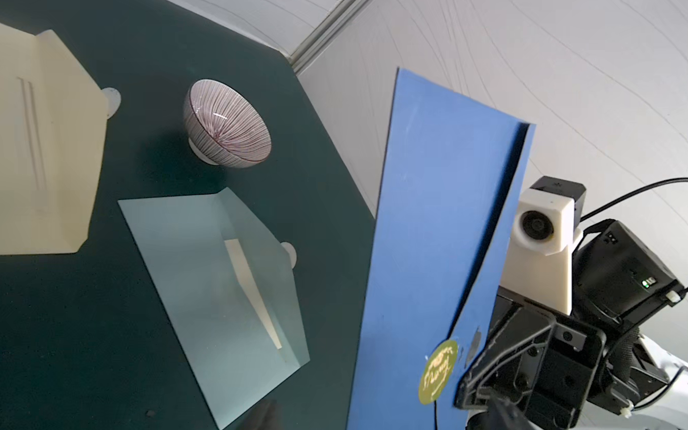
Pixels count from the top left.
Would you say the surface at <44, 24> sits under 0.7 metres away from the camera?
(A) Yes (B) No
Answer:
A
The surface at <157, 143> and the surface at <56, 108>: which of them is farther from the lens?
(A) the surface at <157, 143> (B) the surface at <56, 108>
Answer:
A
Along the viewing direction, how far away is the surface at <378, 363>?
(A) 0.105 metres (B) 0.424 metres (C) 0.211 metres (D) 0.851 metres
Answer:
A
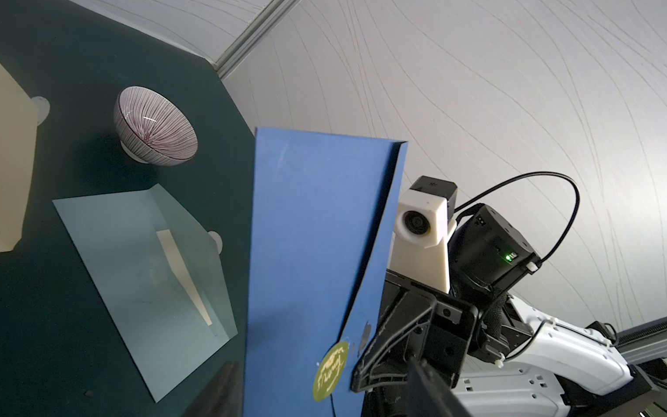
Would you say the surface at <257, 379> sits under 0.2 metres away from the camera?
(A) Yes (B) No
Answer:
A
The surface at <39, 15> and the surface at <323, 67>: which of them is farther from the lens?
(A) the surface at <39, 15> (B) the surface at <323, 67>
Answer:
B
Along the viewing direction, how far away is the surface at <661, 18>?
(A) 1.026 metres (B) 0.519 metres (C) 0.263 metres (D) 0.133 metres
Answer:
B
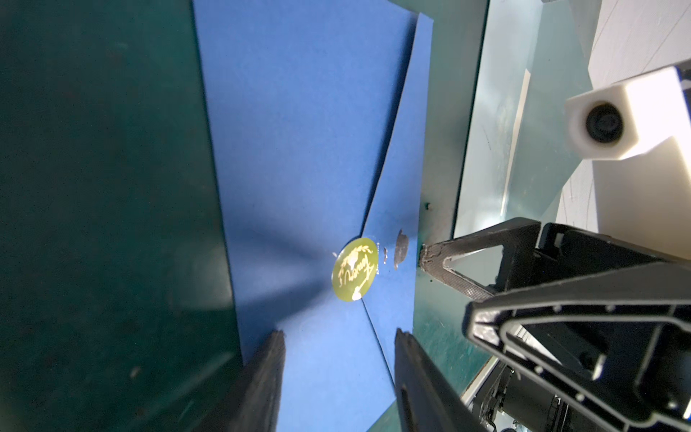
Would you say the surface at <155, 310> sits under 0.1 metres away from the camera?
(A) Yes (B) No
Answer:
A
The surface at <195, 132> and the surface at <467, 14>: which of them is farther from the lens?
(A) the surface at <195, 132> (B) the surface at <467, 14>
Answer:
B
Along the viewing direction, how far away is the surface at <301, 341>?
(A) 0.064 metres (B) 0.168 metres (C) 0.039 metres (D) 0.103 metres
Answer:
D
